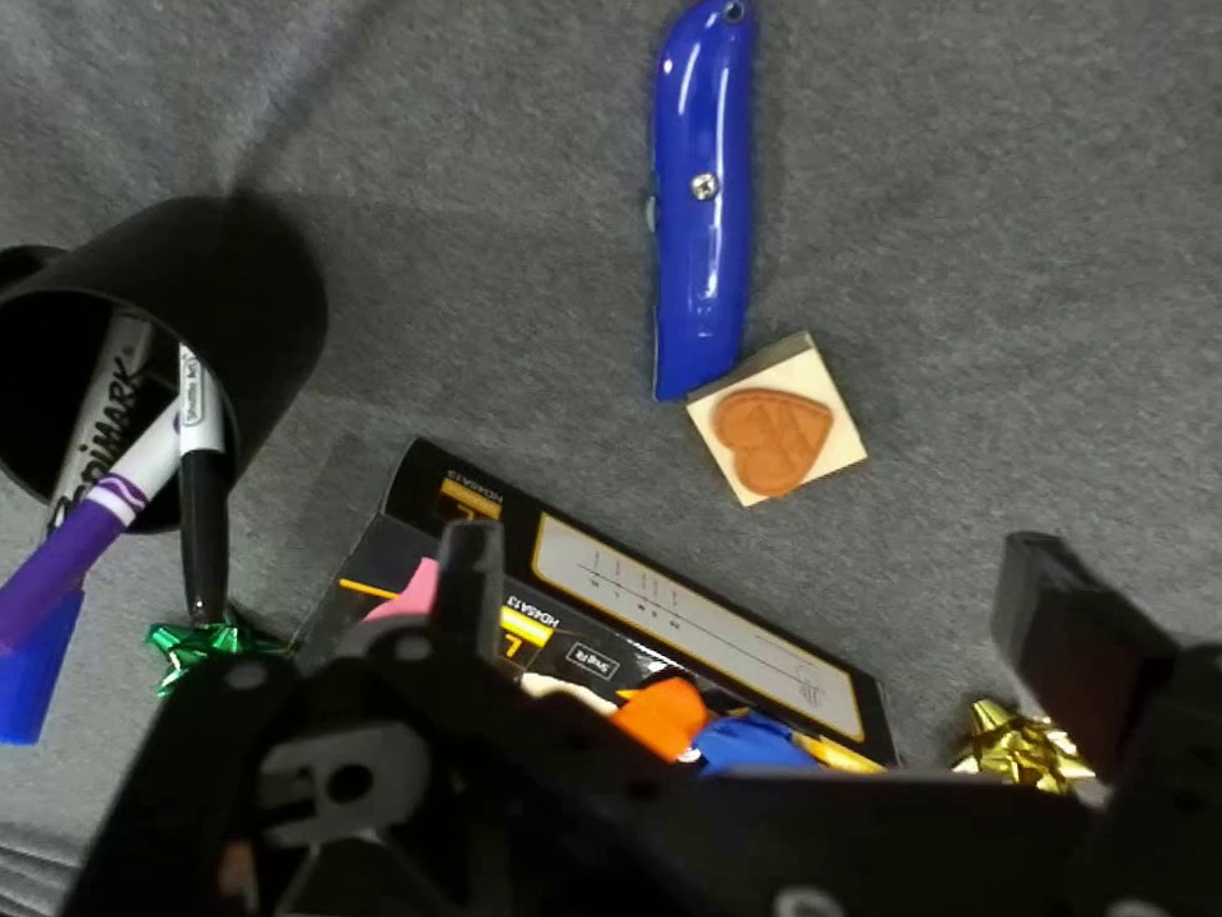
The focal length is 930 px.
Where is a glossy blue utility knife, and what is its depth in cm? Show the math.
Location: (705, 59)
Edge pixels: (655, 198), (750, 201)
Size in the image = sqrt((750 - 655)^2 + (201 - 198)^2) = 95 px
Real size: about 3.3 cm
Distance from the camera = focal length * real size / size in the image = 930 * 3.3 / 95 = 32.3 cm
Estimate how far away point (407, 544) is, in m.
0.350
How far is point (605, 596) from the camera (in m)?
0.379
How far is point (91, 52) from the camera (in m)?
0.320
